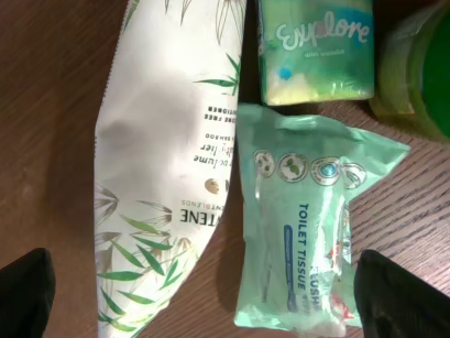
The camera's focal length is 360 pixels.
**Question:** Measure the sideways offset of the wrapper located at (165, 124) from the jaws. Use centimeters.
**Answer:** 1.5 cm left

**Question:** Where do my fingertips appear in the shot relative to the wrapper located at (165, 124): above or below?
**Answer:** below

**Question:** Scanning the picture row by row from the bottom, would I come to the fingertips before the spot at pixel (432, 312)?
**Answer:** no

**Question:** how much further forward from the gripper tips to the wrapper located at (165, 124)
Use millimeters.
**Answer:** 72 mm

